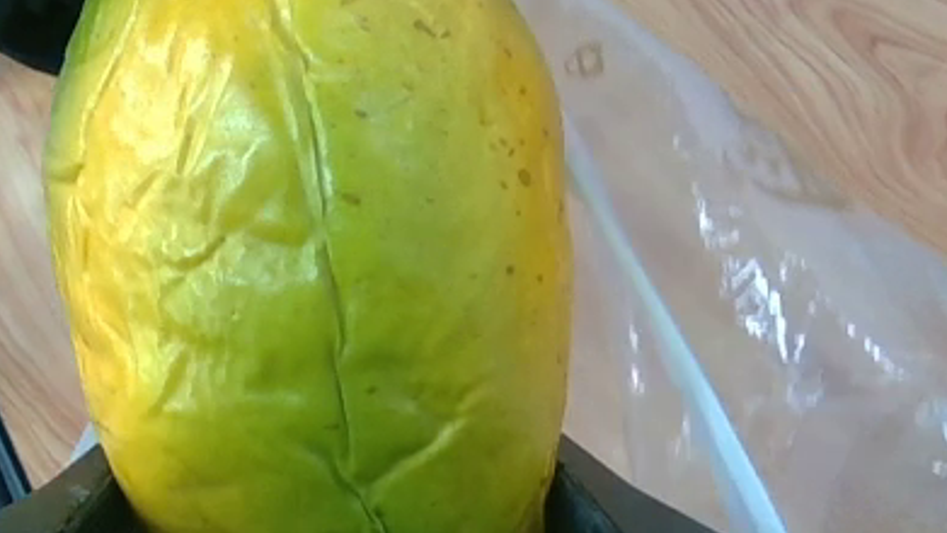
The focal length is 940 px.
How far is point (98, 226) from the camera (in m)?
0.10
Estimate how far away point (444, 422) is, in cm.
9.5
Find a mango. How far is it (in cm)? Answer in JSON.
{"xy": [303, 180], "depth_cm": 8.9}
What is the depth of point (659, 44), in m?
0.38
